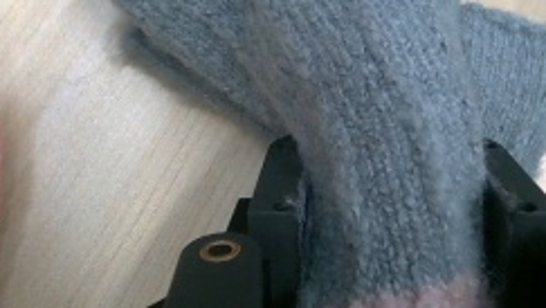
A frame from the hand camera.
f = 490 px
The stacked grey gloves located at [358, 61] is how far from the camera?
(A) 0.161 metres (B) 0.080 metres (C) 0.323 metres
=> B
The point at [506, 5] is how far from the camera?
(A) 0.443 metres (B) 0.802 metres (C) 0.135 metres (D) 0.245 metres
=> C
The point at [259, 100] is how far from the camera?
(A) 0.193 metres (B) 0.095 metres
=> B
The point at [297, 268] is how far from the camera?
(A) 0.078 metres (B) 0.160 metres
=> A
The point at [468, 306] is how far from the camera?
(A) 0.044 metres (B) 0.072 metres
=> B
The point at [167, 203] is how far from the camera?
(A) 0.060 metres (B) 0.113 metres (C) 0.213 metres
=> B
